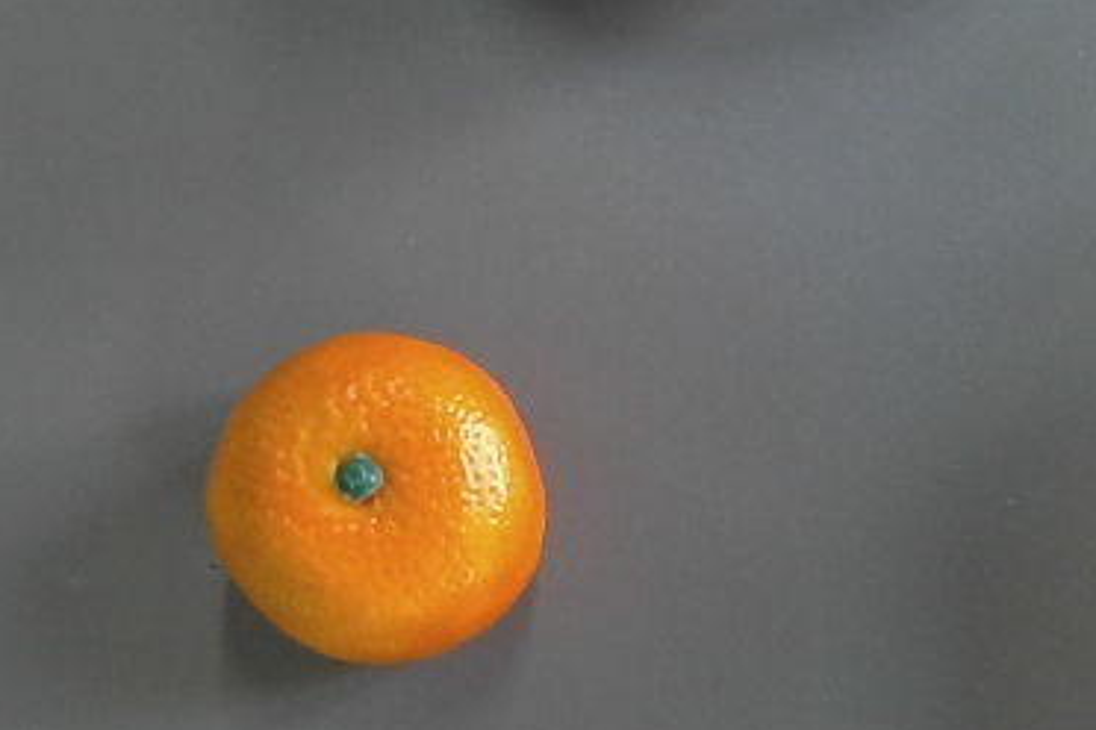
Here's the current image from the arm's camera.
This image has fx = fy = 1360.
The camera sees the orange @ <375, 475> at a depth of 10.7 inches.
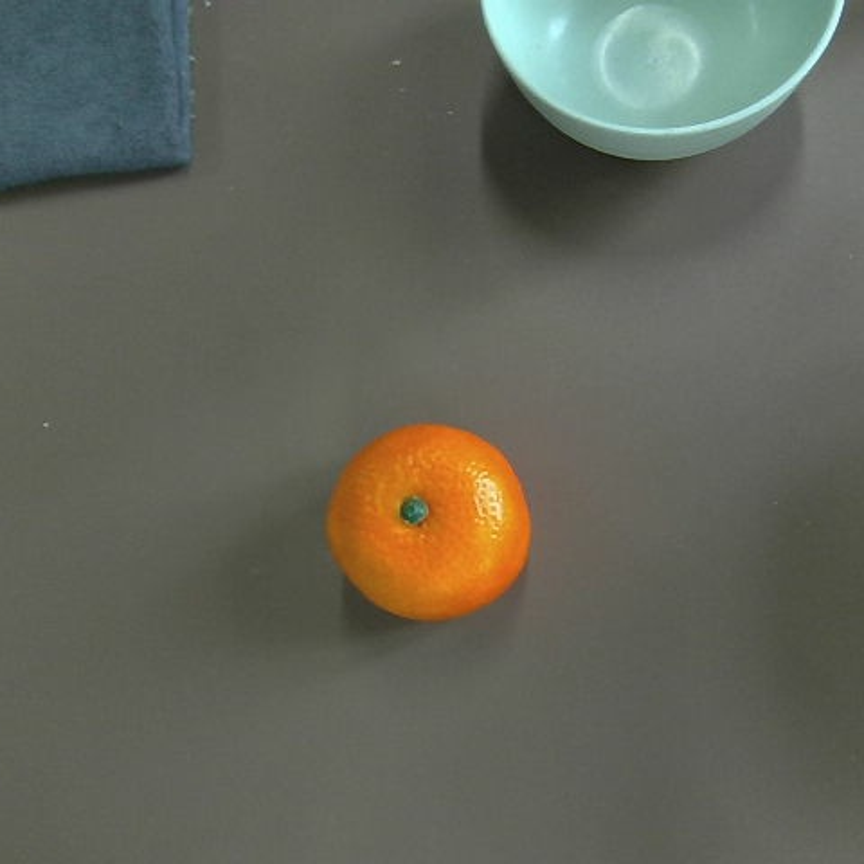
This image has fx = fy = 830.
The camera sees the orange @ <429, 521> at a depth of 11.1 inches.
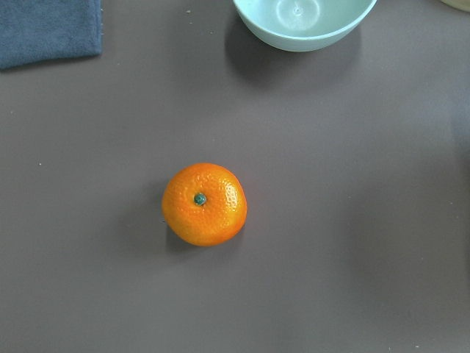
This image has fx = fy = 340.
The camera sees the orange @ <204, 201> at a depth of 10.6 inches.
